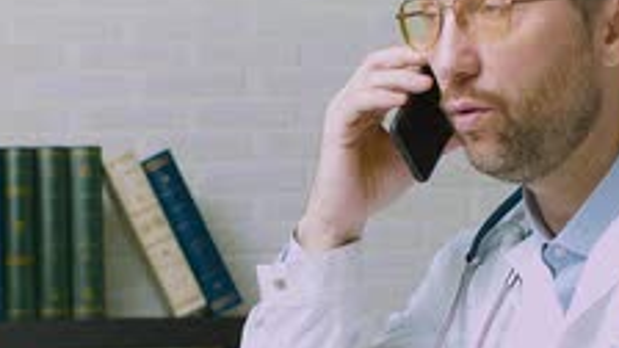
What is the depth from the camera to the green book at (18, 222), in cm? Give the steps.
Edges: (18, 147), (21, 320)
Physical span parallel to the image plane: about 34.9 cm
Span in the image = sqrt((21 - 18)^2 + (320 - 147)^2) = 173 px
Focal length: about 1920 px
Depth = focal length * physical span / span in the image = 1920 * 34.9 / 173 = 387.3 cm
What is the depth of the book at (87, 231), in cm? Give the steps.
Edges: (86, 146), (88, 317)
Physical span parallel to the image plane: about 35.0 cm
Span in the image = sqrt((88 - 86)^2 + (317 - 146)^2) = 171 px
Depth = focal length * physical span / span in the image = 1920 * 35.0 / 171 = 393.0 cm
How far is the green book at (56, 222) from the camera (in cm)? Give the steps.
Edges: (53, 147), (55, 317)
Physical span parallel to the image plane: about 34.7 cm
Span in the image = sqrt((55 - 53)^2 + (317 - 147)^2) = 170 px
Depth = focal length * physical span / span in the image = 1920 * 34.7 / 170 = 391.9 cm
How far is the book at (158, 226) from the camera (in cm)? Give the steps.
Edges: (115, 155), (192, 315)
Physical span parallel to the image plane: about 37.3 cm
Span in the image = sqrt((192 - 115)^2 + (315 - 155)^2) = 178 px
Depth = focal length * physical span / span in the image = 1920 * 37.3 / 178 = 402.3 cm
